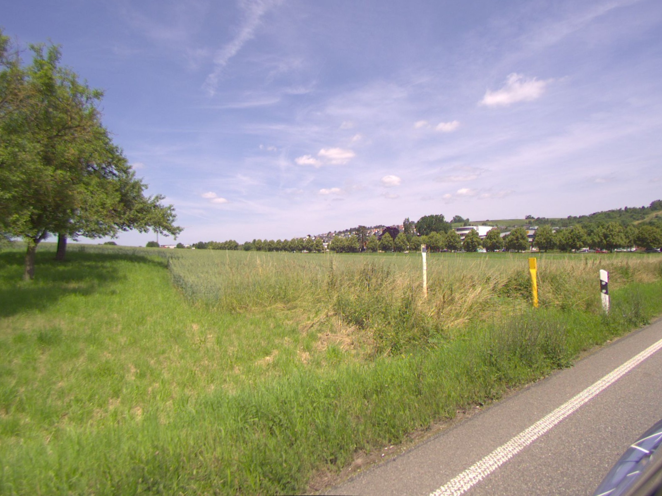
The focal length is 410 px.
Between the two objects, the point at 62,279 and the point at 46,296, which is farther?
the point at 62,279

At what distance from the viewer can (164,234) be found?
2295 centimetres

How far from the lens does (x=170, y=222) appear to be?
74.1 feet

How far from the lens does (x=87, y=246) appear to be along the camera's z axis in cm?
2630

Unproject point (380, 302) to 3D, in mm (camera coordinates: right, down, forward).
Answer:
(959, 1032, 8145)

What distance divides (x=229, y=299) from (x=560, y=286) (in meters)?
8.11

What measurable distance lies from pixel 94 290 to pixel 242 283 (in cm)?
539

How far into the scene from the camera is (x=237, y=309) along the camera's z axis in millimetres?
9023

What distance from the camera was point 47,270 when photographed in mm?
15393

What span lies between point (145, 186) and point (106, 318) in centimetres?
1609

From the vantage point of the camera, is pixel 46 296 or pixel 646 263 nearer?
pixel 46 296

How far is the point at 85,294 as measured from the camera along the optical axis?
10903mm

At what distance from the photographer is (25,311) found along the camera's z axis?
8.61 m

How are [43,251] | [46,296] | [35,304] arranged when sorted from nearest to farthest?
1. [35,304]
2. [46,296]
3. [43,251]

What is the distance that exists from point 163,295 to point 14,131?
5221 millimetres

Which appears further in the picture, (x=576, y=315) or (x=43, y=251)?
(x=43, y=251)

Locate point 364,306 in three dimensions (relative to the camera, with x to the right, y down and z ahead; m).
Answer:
(0.62, 1.07, 7.79)

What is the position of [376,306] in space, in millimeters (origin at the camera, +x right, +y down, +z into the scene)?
(870, 1091, 8007)

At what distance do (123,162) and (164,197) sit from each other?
3032 mm

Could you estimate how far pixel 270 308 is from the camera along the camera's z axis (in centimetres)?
892

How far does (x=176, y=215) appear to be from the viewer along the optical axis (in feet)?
74.7

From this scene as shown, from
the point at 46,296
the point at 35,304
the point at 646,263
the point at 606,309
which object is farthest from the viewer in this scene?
the point at 646,263

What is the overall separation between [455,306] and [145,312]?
21.3 feet
